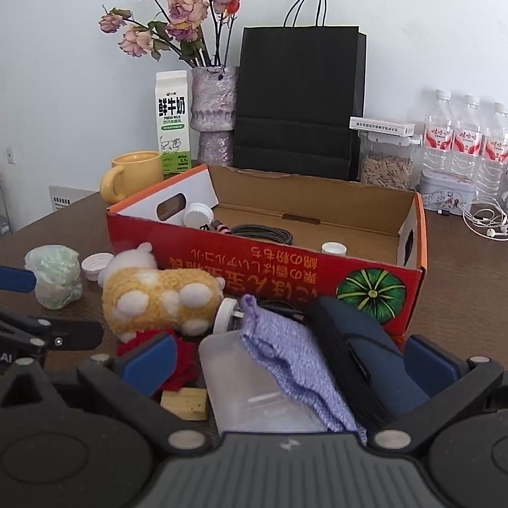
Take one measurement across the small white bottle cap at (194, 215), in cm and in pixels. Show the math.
Actual size ≈ 4.1 cm
Edges: (183, 215), (213, 215)
Apparent size = 213 - 183 = 30 px
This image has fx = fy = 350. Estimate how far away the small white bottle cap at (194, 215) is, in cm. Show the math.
Distance = focal length × actual size / apparent size = 350 × 4.1 / 30 = 47.8 cm
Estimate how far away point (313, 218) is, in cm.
51.7
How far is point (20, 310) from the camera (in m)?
0.289
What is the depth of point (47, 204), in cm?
125.2
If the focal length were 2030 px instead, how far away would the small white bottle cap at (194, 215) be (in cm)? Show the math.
Distance = focal length × actual size / apparent size = 2030 × 4.1 / 30 = 277.4 cm
